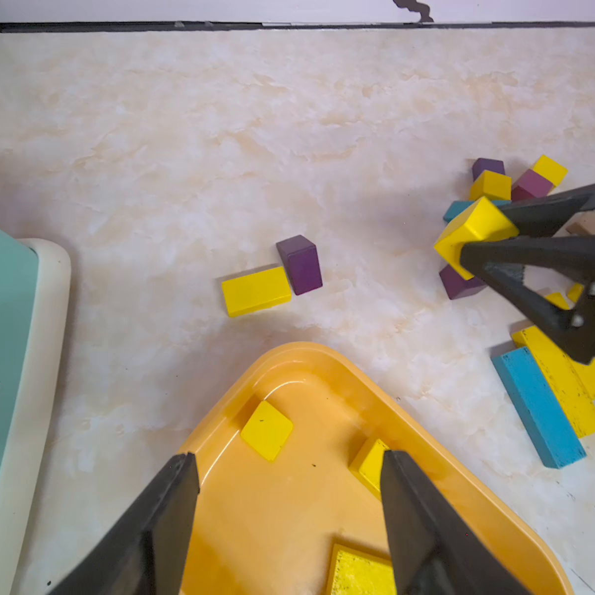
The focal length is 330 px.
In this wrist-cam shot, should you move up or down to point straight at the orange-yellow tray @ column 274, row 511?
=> Go down to aim at the orange-yellow tray.
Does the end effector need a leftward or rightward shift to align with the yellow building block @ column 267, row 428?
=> The answer is left.
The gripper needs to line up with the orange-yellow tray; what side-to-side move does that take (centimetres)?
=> That's 0.9 centimeters left.
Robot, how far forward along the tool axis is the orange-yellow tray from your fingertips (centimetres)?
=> Roughly 9.0 centimeters ahead of the tips.
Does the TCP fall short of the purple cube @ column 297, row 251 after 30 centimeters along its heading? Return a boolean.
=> False
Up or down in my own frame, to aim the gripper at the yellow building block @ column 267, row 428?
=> You'd move down.
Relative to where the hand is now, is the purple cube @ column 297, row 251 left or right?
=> Right for the purple cube @ column 297, row 251.
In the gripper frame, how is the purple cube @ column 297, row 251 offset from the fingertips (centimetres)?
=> Move the gripper 1.1 centimeters right, 2.4 centimeters down and 22.4 centimeters forward.
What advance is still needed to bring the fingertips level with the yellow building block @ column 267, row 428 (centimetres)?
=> I'd say 11.2 centimeters.
